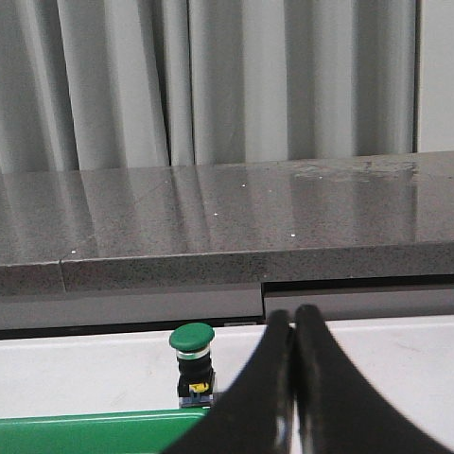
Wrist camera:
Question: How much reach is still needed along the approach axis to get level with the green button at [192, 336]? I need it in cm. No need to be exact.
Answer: Roughly 24 cm

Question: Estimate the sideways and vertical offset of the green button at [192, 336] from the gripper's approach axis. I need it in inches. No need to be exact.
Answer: 3 in left, 7 in down

